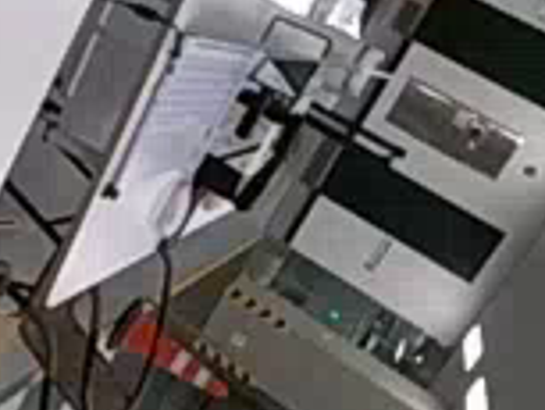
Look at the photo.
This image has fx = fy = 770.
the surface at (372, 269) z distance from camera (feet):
32.3
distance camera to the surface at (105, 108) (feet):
9.0
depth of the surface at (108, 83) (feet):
8.9
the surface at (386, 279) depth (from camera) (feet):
32.3
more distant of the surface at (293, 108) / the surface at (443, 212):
surface at (443, 212)
